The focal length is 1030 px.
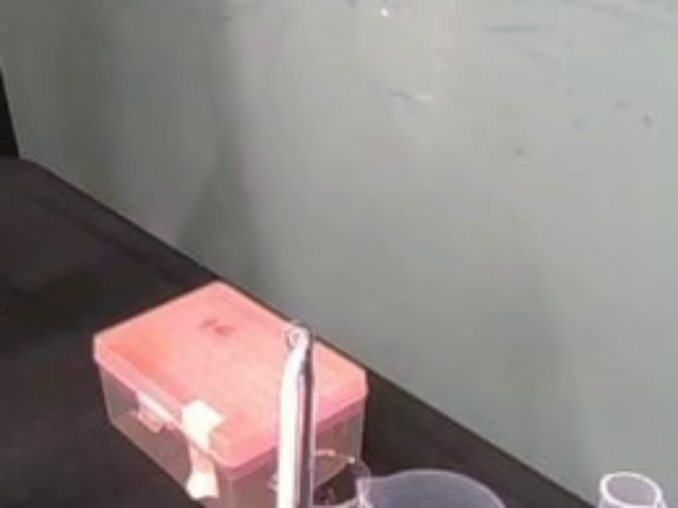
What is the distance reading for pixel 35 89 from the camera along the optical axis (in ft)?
4.705

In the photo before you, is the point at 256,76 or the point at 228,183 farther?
the point at 228,183

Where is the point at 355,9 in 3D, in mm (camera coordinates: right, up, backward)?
(11, 204, -884)

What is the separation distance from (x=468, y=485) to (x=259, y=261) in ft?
2.518

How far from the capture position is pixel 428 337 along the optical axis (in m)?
0.966

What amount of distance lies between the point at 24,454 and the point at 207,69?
0.651 m

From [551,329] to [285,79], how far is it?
350 mm

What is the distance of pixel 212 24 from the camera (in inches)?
41.39

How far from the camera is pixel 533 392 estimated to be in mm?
886

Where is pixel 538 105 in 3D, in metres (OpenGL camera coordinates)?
(0.141, 0.106, -0.773)

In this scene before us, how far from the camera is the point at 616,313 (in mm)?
786

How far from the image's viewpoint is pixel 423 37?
0.837 m

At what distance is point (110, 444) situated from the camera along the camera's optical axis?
52.0 centimetres

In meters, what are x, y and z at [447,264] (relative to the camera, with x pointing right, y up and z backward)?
(0.091, -0.010, -0.910)

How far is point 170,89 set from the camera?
115.9 cm

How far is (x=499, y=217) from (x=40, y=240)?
361mm

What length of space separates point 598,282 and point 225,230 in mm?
509

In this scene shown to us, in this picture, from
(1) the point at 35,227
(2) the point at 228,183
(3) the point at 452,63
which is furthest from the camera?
(2) the point at 228,183

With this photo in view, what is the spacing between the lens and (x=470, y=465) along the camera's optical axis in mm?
510

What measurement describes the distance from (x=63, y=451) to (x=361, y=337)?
0.560m

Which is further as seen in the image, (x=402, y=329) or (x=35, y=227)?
(x=402, y=329)

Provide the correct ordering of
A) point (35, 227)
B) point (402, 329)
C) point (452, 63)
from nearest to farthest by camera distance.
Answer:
1. point (35, 227)
2. point (452, 63)
3. point (402, 329)

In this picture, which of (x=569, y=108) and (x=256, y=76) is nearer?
(x=569, y=108)
